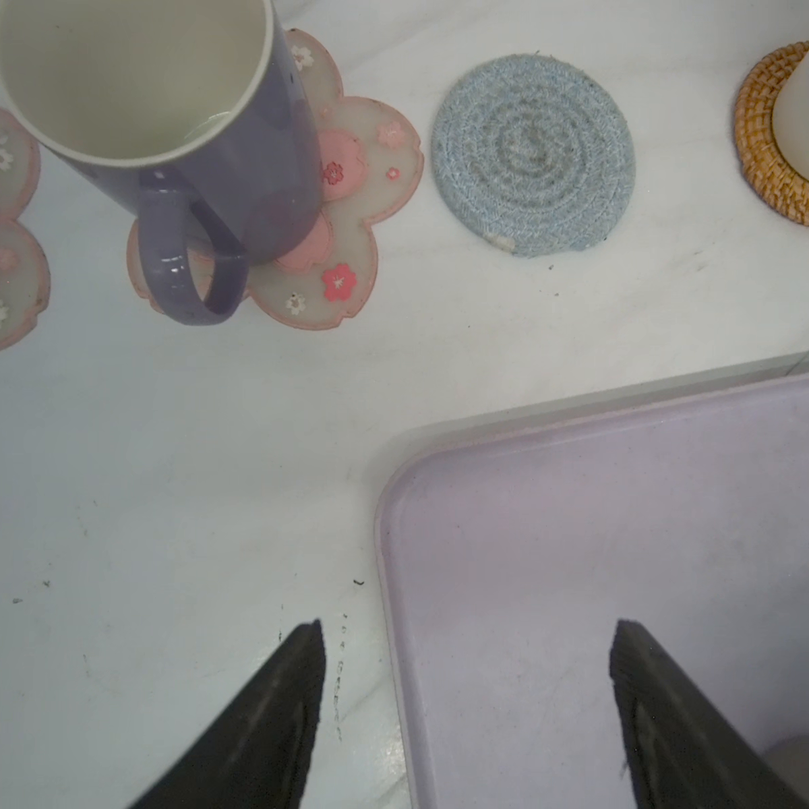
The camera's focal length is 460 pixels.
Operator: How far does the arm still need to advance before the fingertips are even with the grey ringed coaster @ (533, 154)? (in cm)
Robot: Around 20.2 centimeters.
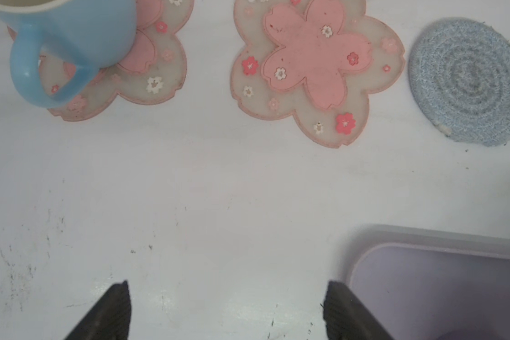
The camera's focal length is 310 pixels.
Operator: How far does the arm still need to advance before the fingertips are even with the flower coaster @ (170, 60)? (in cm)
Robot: Around 19.1 centimeters.
